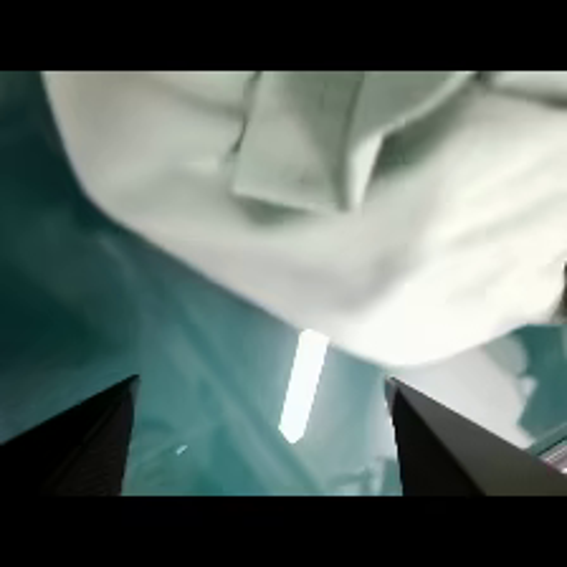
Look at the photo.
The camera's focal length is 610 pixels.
Estimate the real-world distance between the point at x=77, y=244 and the point at x=163, y=289.
=> around 3.2 centimeters
Which one is closer to the lens, the point at x=259, y=312 or the point at x=193, y=115, in this image?
=> the point at x=193, y=115
The point at x=74, y=299 is how far from the camera?
=> around 16.9 centimeters
Find the depth of the point at x=77, y=244.
=> around 16.1 centimeters
camera to the point at x=163, y=289 distance pls
=> around 18.4 centimeters
Estimate the true distance between the point at x=94, y=378 and the point at x=64, y=269.
=> around 4.1 centimeters
In the actual world, the point at x=74, y=299 is how far from the point at x=193, y=115?
=> around 6.0 centimeters
What's the camera's distance to the point at x=64, y=269?
=> around 16.3 centimeters
